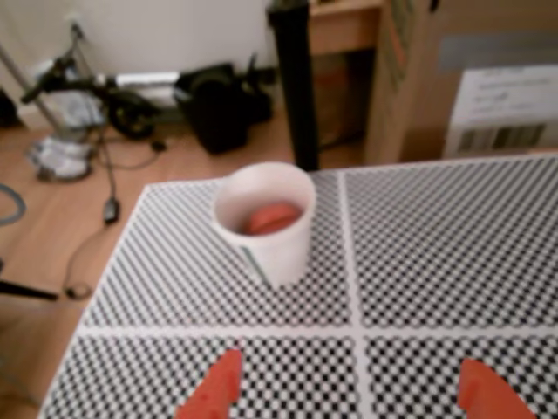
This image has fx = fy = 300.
Q: Which of the wooden floor at pixel <61, 223> and the bench at pixel <454, 252> is at the greater distance from the camera?
A: wooden floor
Q: Compute the depth of the black post at pixel <294, 83> in camera coordinates. Answer in centimeters. Number only.
A: 31.7
Q: Say which is more distant from the camera: the cardboard box at pixel <489, 96> or the cup at pixel <277, 249>.
A: cardboard box
Q: Which of the point at <197, 115> and the point at <161, 302> is at the greater distance from the camera?
A: point at <197, 115>
Q: Of the point at <509, 342> and the point at <396, 168>, which is a longer way from the camera?
A: point at <396, 168>
